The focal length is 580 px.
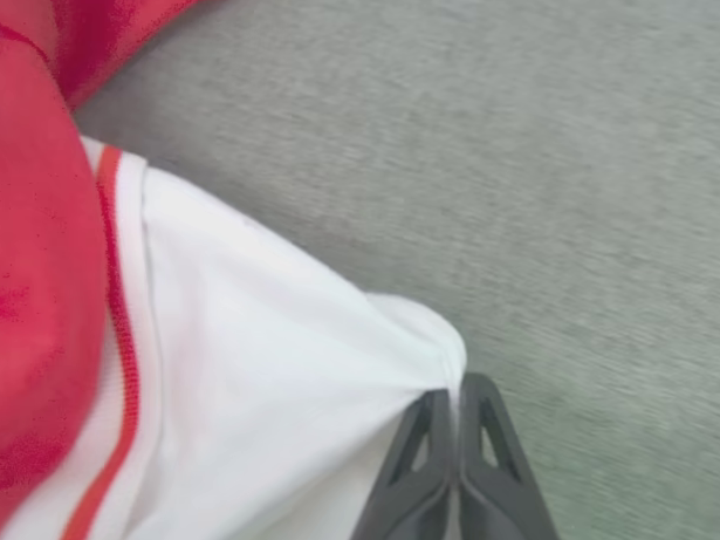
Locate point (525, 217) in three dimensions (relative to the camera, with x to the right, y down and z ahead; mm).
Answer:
(45, -14, 155)

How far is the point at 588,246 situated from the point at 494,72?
6.0 centimetres

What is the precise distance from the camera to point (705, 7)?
0.178 meters

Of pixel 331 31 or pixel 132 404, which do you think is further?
pixel 331 31

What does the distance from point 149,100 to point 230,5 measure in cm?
3.8

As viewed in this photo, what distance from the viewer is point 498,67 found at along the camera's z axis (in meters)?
0.171

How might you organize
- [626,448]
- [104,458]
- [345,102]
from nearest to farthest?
[104,458], [626,448], [345,102]

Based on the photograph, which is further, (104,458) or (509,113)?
(509,113)

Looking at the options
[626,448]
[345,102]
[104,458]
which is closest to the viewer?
[104,458]

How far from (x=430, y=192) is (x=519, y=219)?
1.01 inches

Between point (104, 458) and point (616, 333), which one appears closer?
point (104, 458)

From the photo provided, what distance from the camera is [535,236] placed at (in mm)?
154

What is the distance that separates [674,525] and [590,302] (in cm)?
5.9

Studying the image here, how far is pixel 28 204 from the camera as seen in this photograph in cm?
11.7

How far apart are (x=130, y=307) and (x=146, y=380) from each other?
14mm

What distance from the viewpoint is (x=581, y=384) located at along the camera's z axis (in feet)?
0.465

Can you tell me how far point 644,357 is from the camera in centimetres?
14.2

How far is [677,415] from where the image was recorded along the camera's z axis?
0.451 ft

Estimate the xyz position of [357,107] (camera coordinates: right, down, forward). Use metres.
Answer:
(0.000, -0.046, 0.168)

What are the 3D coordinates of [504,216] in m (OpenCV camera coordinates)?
(0.040, -0.015, 0.156)

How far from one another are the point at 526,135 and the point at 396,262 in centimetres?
5.4

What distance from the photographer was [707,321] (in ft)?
0.471

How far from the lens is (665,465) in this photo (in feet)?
0.442
